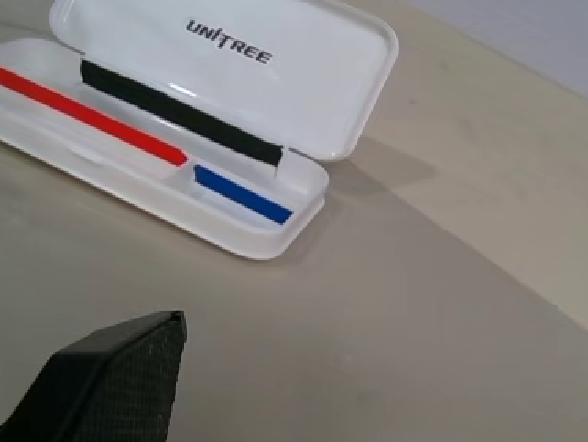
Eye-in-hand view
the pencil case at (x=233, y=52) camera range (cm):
38
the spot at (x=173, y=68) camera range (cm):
38
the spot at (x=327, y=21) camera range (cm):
37
